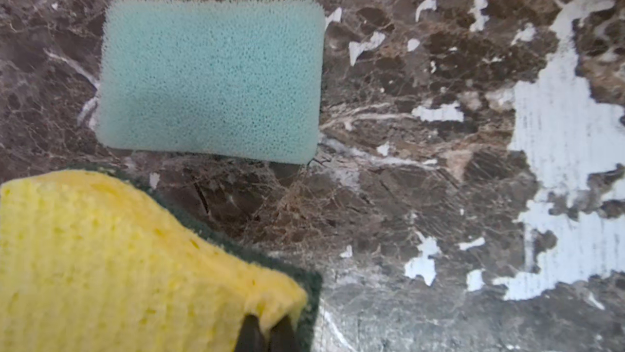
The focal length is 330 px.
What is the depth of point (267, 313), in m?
0.086
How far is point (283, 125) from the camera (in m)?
0.149
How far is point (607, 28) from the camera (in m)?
0.152
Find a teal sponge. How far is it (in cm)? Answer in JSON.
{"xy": [209, 70], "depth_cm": 15.7}
